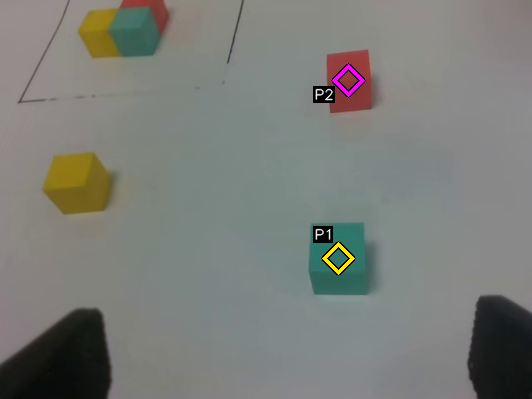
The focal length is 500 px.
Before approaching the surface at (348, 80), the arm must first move 7.5 centimeters to the right and 0.1 centimeters up.
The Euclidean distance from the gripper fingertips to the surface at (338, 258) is 24.8 centimeters.
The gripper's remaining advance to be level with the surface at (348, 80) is 37.4 centimeters.
